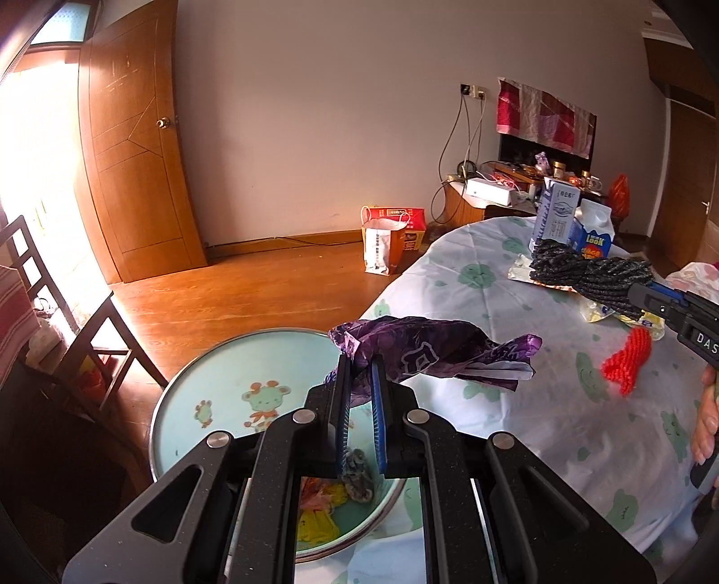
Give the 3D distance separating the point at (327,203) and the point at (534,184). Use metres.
1.232 metres

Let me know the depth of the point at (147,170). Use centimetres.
114.5 centimetres

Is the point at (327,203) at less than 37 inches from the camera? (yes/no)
No

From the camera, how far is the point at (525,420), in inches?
6.4 inches

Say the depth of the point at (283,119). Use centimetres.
128.8 centimetres

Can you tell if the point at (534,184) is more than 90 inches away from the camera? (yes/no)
No

